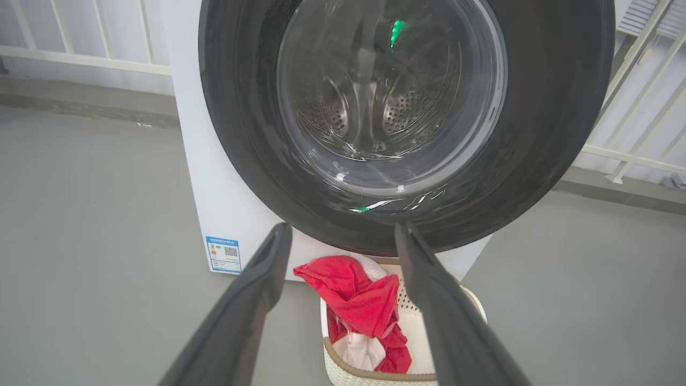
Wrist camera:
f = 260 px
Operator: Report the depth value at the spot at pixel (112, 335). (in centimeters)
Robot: 45.5 centimeters.
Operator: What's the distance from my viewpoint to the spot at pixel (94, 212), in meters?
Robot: 0.678 meters.
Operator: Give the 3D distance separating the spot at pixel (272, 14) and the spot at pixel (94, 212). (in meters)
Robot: 0.750 meters.
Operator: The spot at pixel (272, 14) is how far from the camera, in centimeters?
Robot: 31.6 centimeters.
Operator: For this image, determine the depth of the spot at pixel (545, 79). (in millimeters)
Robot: 303 millimeters.
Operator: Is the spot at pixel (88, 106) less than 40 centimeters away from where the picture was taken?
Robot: No.
